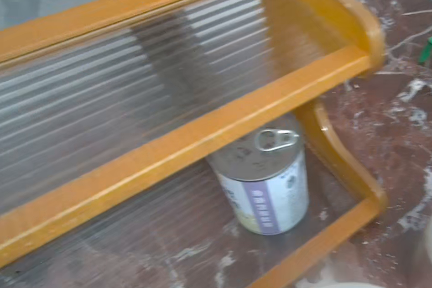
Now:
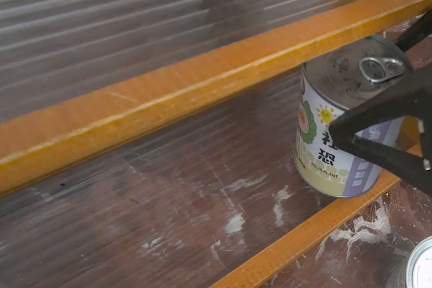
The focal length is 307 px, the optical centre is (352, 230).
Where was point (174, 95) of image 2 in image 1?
[5, 243]
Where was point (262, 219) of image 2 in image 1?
out of view
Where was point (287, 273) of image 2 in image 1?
out of view
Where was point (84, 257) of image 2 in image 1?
out of view
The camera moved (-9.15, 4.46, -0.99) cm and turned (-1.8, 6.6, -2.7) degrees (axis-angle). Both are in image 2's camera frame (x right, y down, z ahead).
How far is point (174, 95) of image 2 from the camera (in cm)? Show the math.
Match in image 1: (5, 243)
Lens distortion: small, but non-square pixels can throw off triangulation
Depth by eye ≈ 12.3 cm
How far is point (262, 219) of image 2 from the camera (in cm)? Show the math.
Match in image 1: out of view, so can't triangulate
Depth by eye ≈ 28.1 cm
